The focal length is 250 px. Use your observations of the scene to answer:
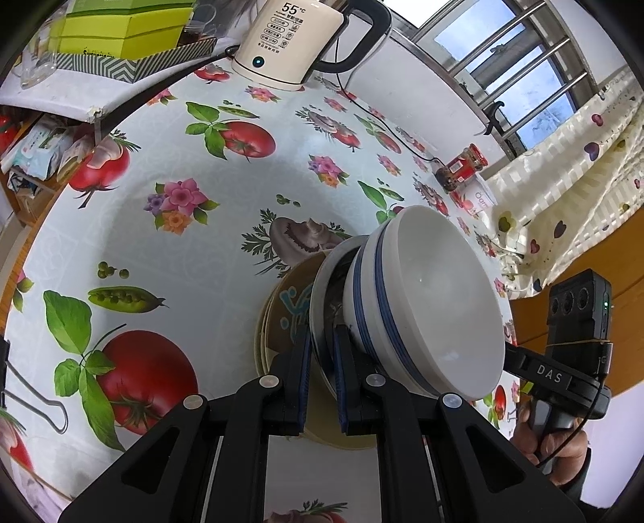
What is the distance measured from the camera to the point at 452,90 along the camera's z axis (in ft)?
1.567

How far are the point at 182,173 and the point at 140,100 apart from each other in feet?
0.480

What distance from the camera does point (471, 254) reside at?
0.150 meters

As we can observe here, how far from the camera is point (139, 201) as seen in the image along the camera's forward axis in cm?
15.0

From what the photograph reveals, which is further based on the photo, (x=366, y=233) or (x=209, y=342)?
(x=366, y=233)

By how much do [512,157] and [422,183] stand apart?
515 mm

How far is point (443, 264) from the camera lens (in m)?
0.148

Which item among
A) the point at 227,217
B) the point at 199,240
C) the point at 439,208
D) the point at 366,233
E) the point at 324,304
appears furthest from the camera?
the point at 439,208

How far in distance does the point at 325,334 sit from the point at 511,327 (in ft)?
1.798

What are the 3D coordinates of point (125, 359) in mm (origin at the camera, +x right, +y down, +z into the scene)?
(-118, 54, 109)

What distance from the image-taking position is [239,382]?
0.469 feet

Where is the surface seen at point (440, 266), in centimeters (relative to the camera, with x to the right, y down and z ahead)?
(7.8, -0.2, 14.8)

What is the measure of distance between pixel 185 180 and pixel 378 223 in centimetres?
22.1

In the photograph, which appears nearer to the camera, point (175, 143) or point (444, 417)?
point (444, 417)

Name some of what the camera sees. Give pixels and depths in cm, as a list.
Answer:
- red-labelled jar (463,167): 47.9 cm
- blue painted motif (290,306): 15.0 cm

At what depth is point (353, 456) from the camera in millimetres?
155

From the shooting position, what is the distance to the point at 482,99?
48.8 cm

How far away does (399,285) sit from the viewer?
0.288ft
